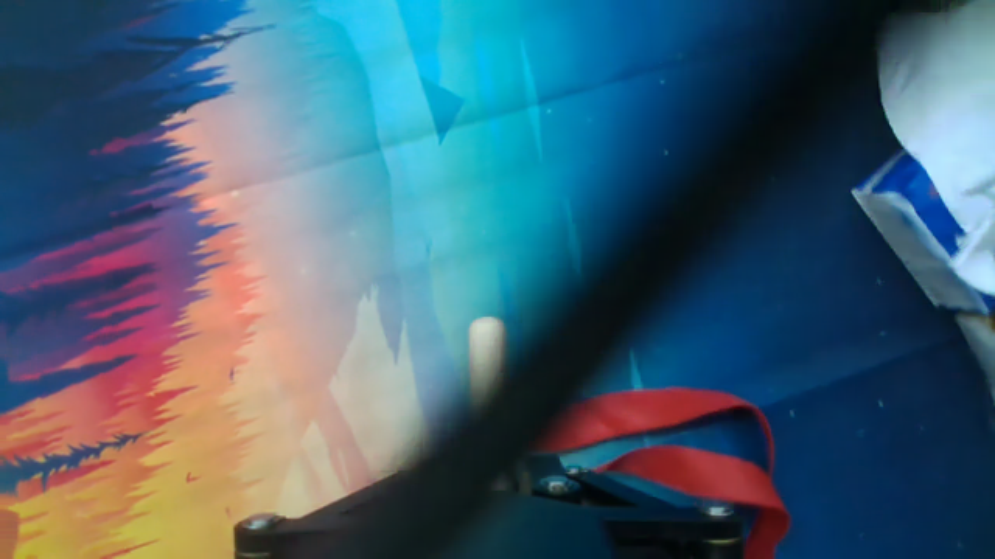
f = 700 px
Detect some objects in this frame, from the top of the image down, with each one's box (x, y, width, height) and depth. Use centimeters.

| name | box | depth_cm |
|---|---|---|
| blue and white box | [854, 152, 141, 163] | 38.9 |
| red ribbon strap | [538, 388, 252, 171] | 38.9 |

